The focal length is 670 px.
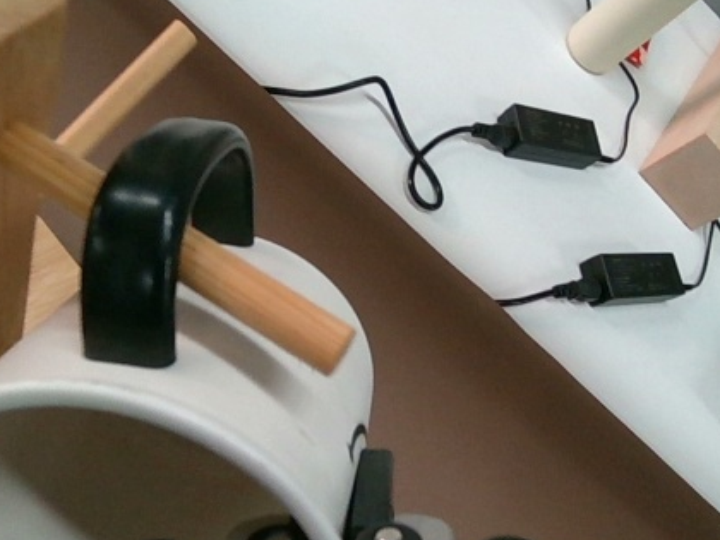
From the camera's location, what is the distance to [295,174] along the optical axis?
0.520 metres

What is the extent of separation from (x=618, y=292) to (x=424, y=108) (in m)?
0.250

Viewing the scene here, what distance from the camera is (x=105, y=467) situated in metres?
0.184

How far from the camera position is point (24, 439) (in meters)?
0.164

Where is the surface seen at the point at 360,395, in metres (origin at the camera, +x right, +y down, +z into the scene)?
(0.000, 0.029, 0.159)

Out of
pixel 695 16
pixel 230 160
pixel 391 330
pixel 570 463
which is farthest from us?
pixel 695 16

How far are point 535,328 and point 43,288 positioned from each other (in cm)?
39.2

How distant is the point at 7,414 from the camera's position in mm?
156

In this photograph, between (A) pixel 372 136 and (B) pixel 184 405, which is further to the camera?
(A) pixel 372 136

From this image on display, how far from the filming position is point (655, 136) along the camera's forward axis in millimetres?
772

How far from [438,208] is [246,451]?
19.07 inches

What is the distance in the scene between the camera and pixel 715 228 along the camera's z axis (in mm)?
765

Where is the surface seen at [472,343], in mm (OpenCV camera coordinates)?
(92, 60, 542)

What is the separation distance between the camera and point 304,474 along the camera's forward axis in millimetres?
118

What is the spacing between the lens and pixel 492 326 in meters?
0.558

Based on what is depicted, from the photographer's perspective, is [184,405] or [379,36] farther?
[379,36]

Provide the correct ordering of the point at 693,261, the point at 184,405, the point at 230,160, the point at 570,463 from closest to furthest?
the point at 184,405, the point at 230,160, the point at 570,463, the point at 693,261

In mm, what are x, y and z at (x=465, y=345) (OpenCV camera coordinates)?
(86, 61, 538)

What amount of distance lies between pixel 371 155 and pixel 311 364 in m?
0.470

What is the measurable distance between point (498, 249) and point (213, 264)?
1.661 ft

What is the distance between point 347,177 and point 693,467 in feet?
1.394

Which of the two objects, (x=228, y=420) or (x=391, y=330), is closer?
(x=228, y=420)

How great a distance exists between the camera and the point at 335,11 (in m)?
0.605
